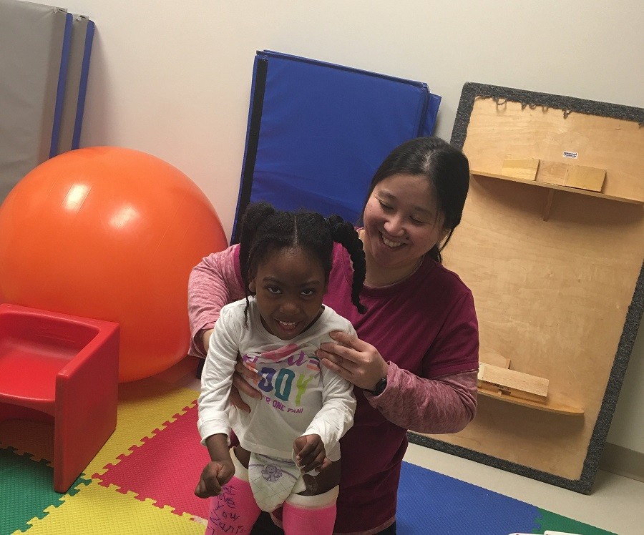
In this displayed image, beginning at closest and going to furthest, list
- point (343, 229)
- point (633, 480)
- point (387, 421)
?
point (343, 229), point (387, 421), point (633, 480)

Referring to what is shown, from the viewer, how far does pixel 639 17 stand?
7.29 feet

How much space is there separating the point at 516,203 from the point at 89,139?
2.09 m

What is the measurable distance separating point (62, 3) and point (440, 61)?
5.99 feet

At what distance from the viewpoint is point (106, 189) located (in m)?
2.17

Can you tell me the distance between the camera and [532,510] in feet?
7.16

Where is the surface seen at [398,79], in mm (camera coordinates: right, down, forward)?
(308, -752, 2348)

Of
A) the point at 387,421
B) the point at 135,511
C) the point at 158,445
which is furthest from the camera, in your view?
the point at 158,445

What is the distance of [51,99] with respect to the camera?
8.70 ft

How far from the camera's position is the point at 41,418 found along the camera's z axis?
2170 millimetres

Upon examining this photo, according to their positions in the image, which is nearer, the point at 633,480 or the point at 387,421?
the point at 387,421

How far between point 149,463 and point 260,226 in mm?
1313

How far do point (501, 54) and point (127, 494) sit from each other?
215cm

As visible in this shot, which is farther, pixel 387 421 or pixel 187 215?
pixel 187 215

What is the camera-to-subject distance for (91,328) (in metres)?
2.04

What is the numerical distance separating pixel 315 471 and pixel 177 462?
3.57 ft

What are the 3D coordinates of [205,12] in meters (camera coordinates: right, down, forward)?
(-0.53, -1.16, 2.66)

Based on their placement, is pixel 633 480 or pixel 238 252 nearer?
pixel 238 252

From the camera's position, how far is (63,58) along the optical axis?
266 centimetres

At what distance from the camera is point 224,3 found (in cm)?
262

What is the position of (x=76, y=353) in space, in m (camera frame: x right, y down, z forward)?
(-0.89, 0.31, 2.11)

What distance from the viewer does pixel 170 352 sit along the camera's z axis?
230 cm

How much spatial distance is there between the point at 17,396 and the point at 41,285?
41 cm
